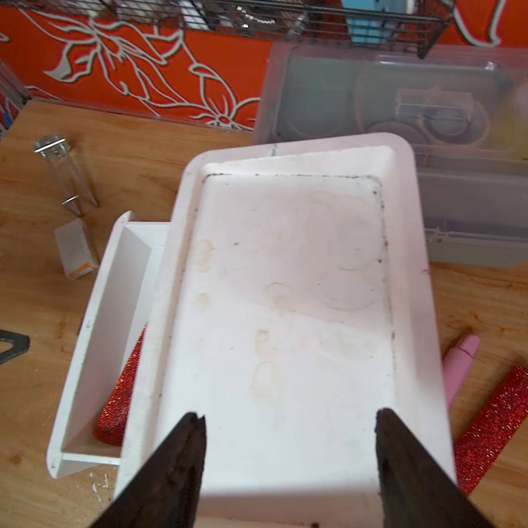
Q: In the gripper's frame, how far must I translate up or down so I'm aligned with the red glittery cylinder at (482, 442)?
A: 26.7 centimeters down.
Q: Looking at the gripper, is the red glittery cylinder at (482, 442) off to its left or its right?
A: Right.
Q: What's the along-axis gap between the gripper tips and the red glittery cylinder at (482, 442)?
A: ~17.2 centimeters.
